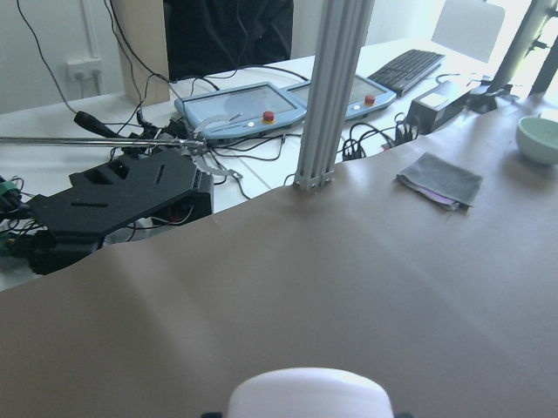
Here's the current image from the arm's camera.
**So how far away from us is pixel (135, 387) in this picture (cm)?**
41.9cm.

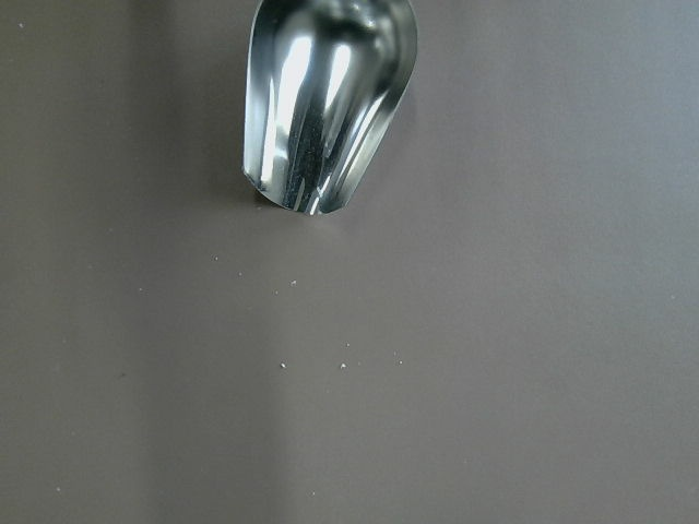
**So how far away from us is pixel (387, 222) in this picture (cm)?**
33.4cm.

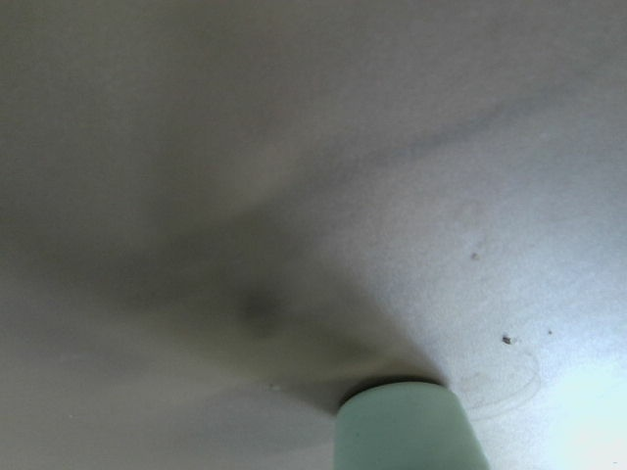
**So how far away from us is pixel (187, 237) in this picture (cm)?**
12.5cm.

